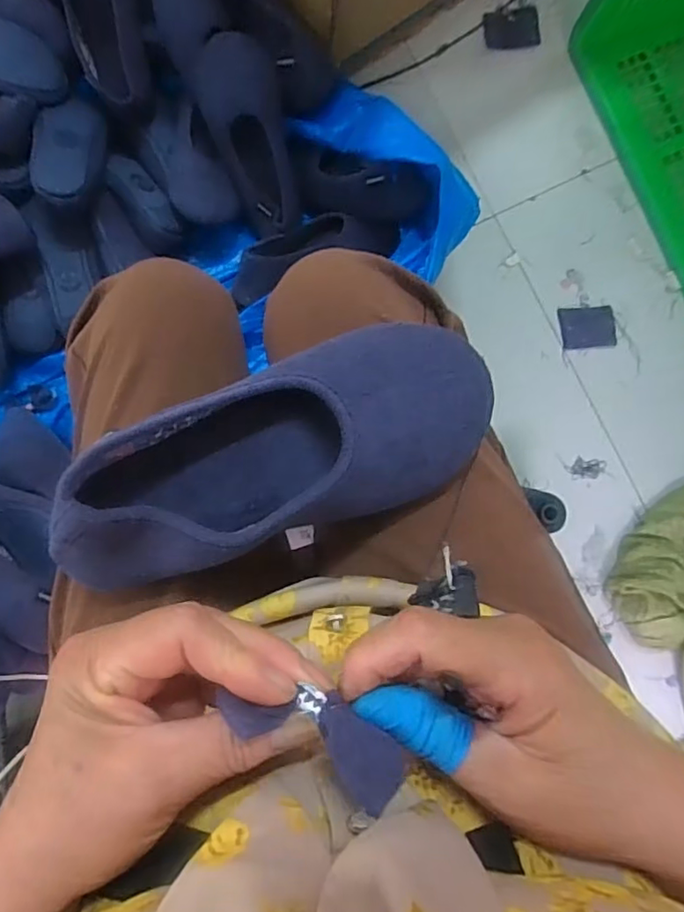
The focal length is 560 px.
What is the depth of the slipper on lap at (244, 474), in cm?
30.0
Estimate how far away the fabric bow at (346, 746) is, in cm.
19.7
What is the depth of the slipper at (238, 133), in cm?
75.1
